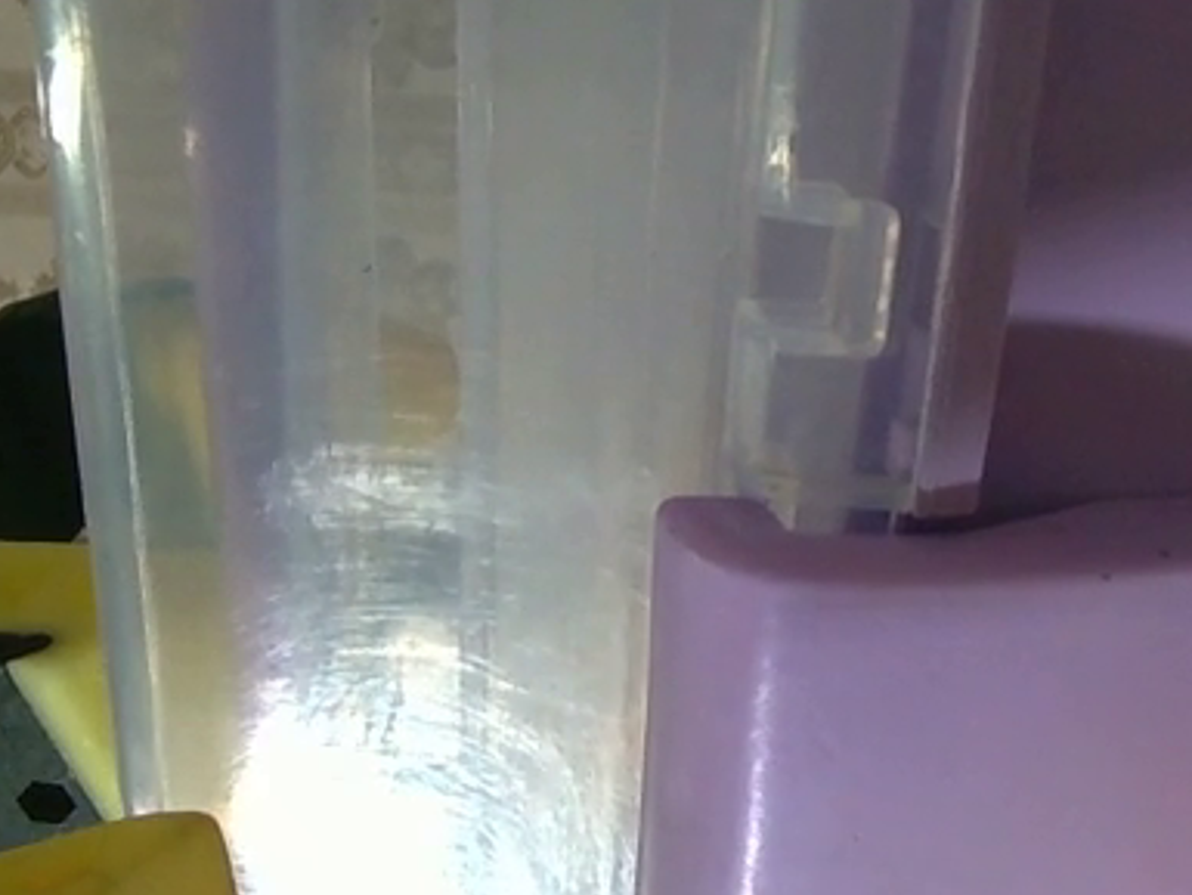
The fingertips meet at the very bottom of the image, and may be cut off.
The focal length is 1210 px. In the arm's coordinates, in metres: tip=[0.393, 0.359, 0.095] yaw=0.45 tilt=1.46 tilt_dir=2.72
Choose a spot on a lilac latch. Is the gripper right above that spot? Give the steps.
Lilac latch: pixel (964, 803)
Spot straight below the gripper: (739, 859)
Error right in the image ≈ 0.012 m
Error up in the image ≈ 0.003 m
Image right, in the arm's axes = (cos(yaw), sin(yaw)) = (cos(0.45), sin(0.45)) = (0.900, 0.435)
Image up, in the arm's axes = (-sin(yaw), cos(yaw)) = (-0.435, 0.900)
Move = error right · image right + error up · image up = 0.012 · (0.900, 0.435) + 0.003 · (-0.435, 0.900) = (0.009, 0.008) m
Goal = tip + move = (0.393, 0.359) + (0.009, 0.008) = (0.402, 0.367) m
Length of the move = √(0.009² + 0.008²) = 0.012 m
Lined up (within 0.02 m)? 0.012 < 0.02, so yes
